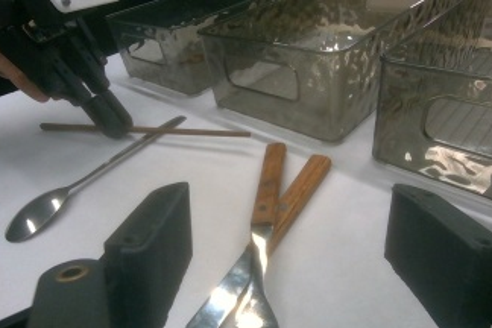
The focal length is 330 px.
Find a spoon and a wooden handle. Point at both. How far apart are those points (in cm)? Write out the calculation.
Spoon: at (35, 216), depth ≈ 24.4 cm
Wooden handle: at (298, 193), depth ≈ 22.0 cm
Gap across the image ≈ 19.3 cm
Depth gap = 24.4 − 22.0 = 2.4 cm
Distance = √(gap across the image² + depth gap²) = √(19.3² + 2.4²) = 19.4 cm
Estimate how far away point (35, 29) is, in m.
0.260
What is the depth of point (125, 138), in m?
0.324
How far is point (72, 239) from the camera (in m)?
0.226
